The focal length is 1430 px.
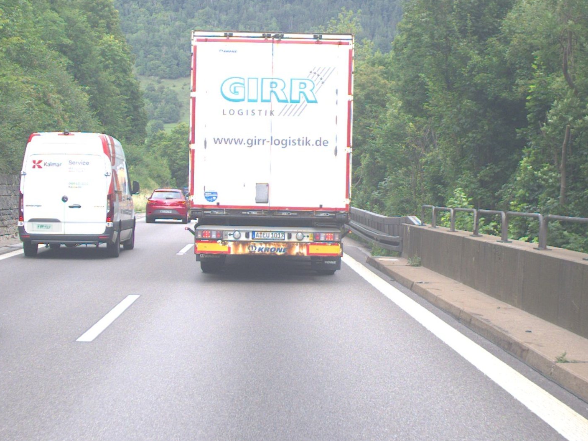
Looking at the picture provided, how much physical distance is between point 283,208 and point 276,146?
935mm

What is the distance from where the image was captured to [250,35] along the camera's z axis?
70.9 ft

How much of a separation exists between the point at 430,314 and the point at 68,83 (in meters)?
37.2

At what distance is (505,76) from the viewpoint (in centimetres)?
4614

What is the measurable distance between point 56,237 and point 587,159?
1611cm

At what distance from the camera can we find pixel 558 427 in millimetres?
9205

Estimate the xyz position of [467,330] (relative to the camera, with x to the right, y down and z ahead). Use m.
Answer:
(1.88, 1.18, 15.59)

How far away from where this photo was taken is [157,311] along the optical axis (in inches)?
682

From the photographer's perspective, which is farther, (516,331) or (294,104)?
(294,104)

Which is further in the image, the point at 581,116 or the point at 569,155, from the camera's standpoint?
the point at 569,155

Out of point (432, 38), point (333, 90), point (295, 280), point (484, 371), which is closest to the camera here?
point (484, 371)

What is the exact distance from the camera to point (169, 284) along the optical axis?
2199cm

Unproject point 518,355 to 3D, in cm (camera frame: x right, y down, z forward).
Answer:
(208, 124, 1330)

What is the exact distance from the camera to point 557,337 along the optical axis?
541 inches

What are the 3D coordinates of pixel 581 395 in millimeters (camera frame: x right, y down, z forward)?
(2122, 1281, 10621)

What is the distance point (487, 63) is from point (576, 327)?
111ft

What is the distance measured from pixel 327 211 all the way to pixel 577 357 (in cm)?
1035

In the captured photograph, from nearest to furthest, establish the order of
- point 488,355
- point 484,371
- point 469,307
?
1. point 484,371
2. point 488,355
3. point 469,307

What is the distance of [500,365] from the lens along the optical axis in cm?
1246

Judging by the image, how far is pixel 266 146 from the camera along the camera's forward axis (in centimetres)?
2168

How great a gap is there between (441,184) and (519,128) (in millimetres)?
14928

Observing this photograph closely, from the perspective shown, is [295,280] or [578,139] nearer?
[295,280]

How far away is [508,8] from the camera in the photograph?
169 feet
